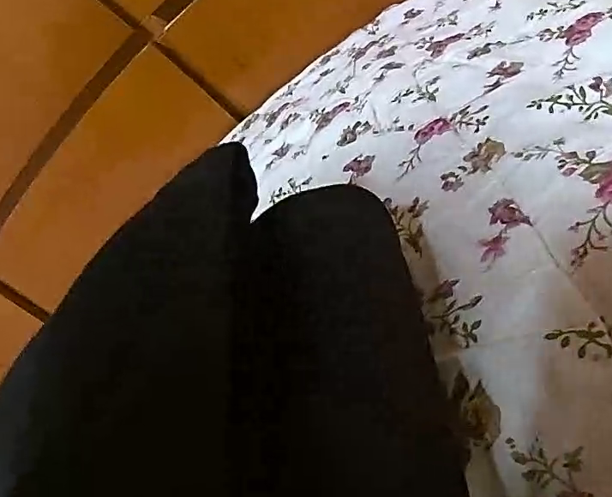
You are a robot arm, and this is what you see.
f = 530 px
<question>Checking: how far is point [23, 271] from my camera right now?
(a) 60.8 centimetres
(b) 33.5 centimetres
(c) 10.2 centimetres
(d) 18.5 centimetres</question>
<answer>(a)</answer>
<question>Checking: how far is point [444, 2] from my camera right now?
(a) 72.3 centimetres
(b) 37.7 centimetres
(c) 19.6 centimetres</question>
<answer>(b)</answer>
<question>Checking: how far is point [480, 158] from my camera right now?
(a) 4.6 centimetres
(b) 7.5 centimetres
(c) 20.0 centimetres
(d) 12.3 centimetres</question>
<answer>(c)</answer>
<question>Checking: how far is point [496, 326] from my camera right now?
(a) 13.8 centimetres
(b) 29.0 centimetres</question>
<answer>(a)</answer>
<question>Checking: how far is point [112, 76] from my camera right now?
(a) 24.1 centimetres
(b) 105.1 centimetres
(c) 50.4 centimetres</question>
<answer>(c)</answer>
